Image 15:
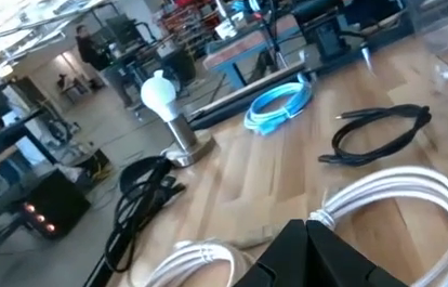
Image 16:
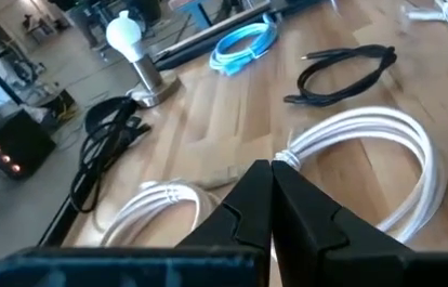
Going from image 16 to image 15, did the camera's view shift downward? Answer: no
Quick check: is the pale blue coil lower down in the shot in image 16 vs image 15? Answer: no
